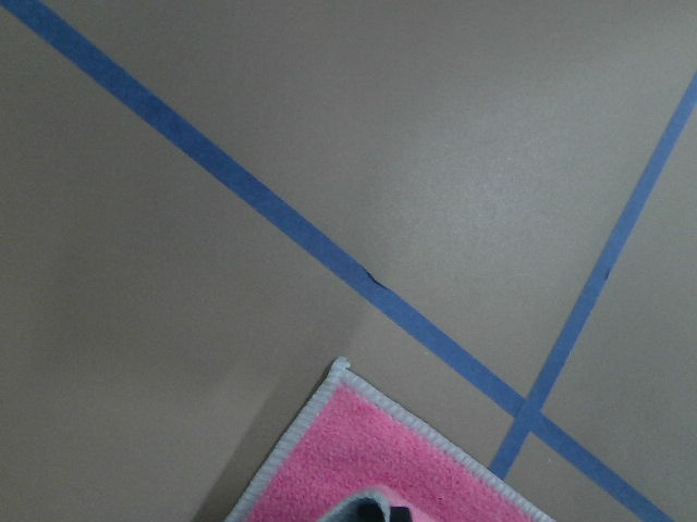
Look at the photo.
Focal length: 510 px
Give me the range from the camera to the towel @ (370,461). Give it in millimetres.
=> 208 mm.
what is distance of the spot at pixel (406,36) to the camera
Give it in millimetres.
=> 230 mm.
